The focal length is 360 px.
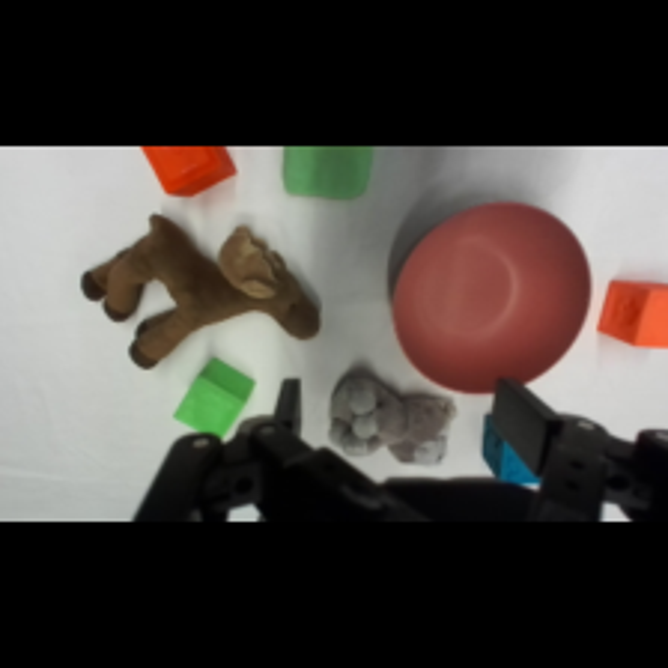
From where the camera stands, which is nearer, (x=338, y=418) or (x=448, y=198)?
(x=448, y=198)

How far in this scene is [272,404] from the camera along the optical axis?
0.427m

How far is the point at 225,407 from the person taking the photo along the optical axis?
0.376 m

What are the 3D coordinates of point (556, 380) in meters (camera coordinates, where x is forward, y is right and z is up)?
(0.412, 0.253, -0.048)

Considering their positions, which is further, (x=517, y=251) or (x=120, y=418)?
(x=120, y=418)

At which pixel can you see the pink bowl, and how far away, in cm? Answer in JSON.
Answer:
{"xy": [493, 296], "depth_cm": 38.0}

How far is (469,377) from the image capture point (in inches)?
14.47

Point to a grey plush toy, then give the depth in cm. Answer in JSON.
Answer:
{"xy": [389, 416], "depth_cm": 37.6}

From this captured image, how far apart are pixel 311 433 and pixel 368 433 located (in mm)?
94

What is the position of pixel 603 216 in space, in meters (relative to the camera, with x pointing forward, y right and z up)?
(0.360, 0.268, 0.123)

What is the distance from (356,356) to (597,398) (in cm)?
28.5

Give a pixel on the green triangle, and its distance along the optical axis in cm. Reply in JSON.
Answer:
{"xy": [329, 171], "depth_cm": 32.0}

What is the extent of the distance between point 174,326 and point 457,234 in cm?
29.0

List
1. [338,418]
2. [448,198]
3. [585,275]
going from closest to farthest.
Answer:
[585,275] → [448,198] → [338,418]

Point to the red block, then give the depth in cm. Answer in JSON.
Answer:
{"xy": [189, 165], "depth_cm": 30.3}

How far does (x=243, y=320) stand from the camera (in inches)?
15.58

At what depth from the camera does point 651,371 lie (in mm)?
407

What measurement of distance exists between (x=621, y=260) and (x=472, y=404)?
213 mm

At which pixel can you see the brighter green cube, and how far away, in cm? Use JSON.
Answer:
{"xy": [213, 395], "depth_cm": 37.2}

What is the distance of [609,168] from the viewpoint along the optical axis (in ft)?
1.138

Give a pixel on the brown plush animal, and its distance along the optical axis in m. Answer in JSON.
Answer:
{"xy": [201, 287], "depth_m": 0.334}

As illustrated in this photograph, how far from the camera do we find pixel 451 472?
451 mm

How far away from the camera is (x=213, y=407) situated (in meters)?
0.376
